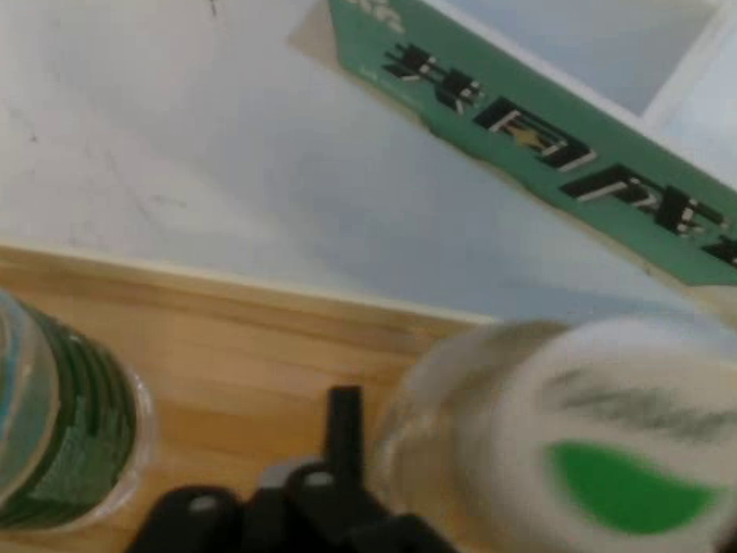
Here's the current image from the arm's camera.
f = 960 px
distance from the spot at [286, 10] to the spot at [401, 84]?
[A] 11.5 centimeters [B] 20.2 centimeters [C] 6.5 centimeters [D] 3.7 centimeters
[C] 6.5 centimeters

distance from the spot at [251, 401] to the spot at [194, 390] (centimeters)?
2.0 centimeters

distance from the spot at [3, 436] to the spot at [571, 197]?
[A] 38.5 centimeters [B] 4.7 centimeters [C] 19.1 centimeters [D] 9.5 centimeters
[C] 19.1 centimeters

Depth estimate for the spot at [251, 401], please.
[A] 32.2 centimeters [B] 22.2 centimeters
[A] 32.2 centimeters

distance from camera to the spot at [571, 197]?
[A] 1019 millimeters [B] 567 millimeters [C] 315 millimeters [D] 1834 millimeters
[C] 315 millimeters

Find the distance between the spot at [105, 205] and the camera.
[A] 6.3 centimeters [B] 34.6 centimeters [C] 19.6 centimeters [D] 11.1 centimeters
[B] 34.6 centimeters

